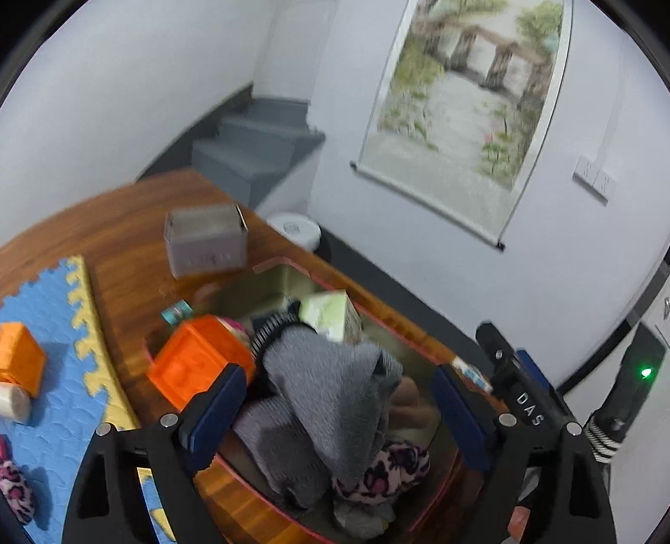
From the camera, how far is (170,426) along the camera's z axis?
2.32 inches

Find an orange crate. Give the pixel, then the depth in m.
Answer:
(194,360), 0.137 m

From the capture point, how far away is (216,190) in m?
0.543

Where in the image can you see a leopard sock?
(12, 487)

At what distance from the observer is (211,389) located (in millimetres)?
82

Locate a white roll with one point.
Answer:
(11, 404)

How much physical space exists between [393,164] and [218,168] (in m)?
1.015

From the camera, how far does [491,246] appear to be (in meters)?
0.930

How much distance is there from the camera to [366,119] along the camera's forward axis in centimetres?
110.4

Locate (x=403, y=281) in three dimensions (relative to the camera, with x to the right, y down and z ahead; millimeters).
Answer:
(345, 44, 1287)

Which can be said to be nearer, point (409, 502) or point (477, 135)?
point (409, 502)

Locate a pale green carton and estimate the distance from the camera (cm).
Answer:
(330, 314), 21.9 cm

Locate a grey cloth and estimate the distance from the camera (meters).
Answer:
(330,376), 0.128 meters

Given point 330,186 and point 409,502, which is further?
point 330,186

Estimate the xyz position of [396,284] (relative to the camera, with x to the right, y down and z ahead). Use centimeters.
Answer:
(32.0, 6.5, 132.1)

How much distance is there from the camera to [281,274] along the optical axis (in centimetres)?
28.7

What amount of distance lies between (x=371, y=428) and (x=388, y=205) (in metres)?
1.172

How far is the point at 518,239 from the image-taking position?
2.759 ft

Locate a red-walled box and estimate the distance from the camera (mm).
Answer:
(287, 264), 281 mm

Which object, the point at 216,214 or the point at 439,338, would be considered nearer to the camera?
the point at 216,214

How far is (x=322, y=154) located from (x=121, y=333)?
1.369 m

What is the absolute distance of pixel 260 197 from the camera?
4.249 feet

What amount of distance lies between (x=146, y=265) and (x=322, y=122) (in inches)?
51.51
